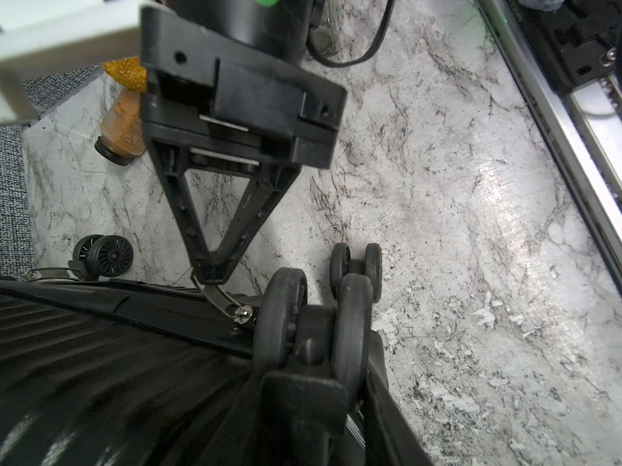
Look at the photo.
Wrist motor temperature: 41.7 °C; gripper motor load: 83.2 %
**How far does the camera sit from the surface at (x=578, y=277)? Give it in centimetres. Format: JSON**
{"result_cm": 21.6}

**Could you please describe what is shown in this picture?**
The picture shows a black triangular gripper part near a ribbed black case with dark wheels, resting on a grey and white marbled surface with a bottle containing something orange at the left and a metal rail at the right.

**Is the surface at (x=348, y=189) set back farther from the camera than the corner wheel located at (x=352, y=323)? Format: JSON**
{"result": true}

**Is the surface at (x=80, y=327) less than 30 centimeters from the camera? Format: JSON**
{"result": true}

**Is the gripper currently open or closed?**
The gripper appears to be closed, as its black parts converge at a single tip.

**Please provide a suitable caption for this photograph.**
A black robotic gripper is positioned beside a ribbed black case with wheels on a marbled surface.

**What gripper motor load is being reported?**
83.2 %

